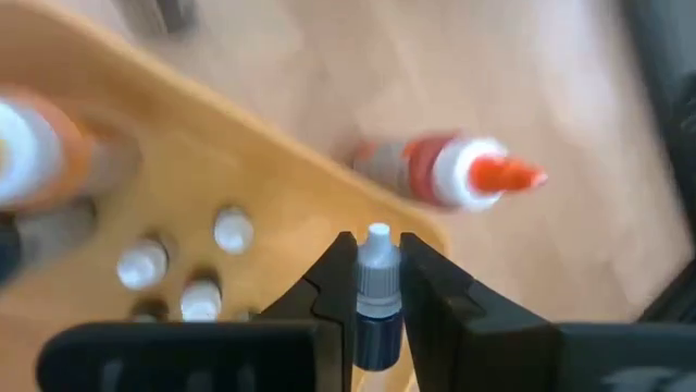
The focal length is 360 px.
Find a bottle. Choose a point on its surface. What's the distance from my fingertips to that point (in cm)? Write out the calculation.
Where the fingertips would meet: at (381, 255), depth ≈ 10.9 cm
Bottle: at (448, 170), depth ≈ 14.1 cm
Forward = object depth - fingertip depth = 14.1 - 10.9 = 3.2 cm
Right of the fingertips ≈ 3.0 cm
Down from the fingertips ≈ -2.8 cm
Total distance = √(forward² + right² + down²) = √(3.2² + 3.0² + (-2.8)²) = 5.2 cm
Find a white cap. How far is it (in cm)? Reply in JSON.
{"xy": [141, 268], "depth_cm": 15.0}
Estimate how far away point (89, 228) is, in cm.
16.8
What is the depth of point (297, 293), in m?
0.069
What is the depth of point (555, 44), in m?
0.268
